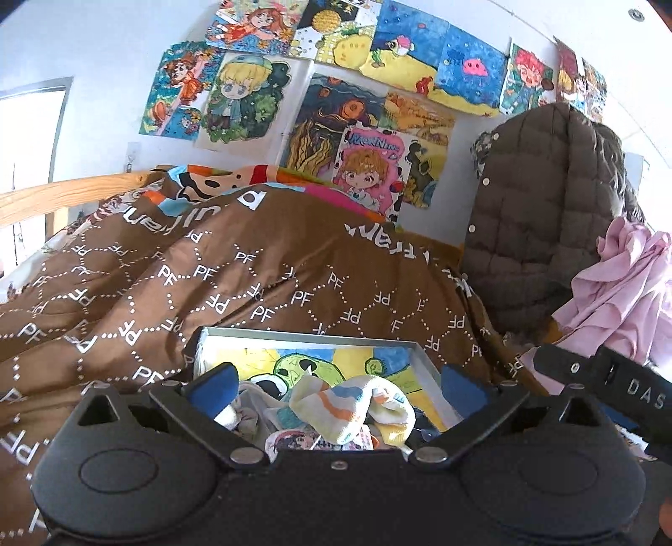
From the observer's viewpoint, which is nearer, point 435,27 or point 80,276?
point 80,276

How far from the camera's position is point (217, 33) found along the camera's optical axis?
760mm

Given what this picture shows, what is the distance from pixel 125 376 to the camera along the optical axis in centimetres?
26.4

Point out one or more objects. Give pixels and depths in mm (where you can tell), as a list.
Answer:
- tray (311, 339): 472 mm
- pale wooden bed rail (63, 193)
- olive quilted jacket (537, 201): 649 mm
- wall drawings (336, 122): 926 mm
- brown printed cloth quilt (294, 269): 545 mm

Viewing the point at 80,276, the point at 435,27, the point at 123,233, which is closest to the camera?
the point at 80,276

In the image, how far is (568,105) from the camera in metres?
0.583

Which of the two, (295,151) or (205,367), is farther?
(295,151)

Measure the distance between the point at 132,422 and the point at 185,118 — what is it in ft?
3.716

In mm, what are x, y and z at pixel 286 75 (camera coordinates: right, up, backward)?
(-179, 717, -856)

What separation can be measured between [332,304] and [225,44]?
98.7 centimetres

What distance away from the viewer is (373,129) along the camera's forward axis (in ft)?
3.078

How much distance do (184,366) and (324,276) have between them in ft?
0.961

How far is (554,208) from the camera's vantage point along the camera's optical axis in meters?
0.618

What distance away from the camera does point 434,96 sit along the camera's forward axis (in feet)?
2.957

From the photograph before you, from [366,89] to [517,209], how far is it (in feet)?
2.036

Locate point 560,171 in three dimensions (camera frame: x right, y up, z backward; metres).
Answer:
(0.543, 0.297, -0.598)

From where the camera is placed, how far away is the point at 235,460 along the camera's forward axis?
57 millimetres

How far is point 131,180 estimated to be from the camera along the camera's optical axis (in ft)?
2.233
